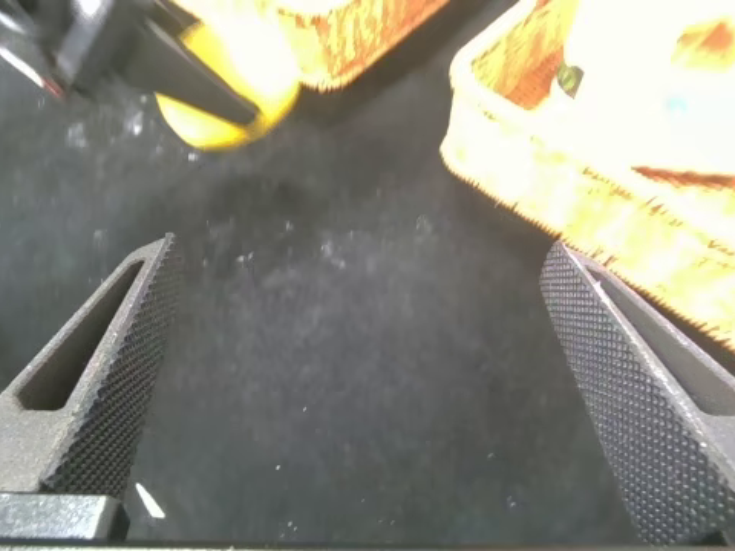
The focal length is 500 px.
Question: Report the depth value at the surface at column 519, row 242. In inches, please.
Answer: 12.3 in.

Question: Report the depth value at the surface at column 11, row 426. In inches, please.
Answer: 3.0 in.

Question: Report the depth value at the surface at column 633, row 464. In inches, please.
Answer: 3.8 in.

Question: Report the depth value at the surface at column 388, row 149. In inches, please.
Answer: 13.9 in.

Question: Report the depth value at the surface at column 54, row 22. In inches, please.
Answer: 7.6 in.

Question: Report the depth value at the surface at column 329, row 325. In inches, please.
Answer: 11.5 in.

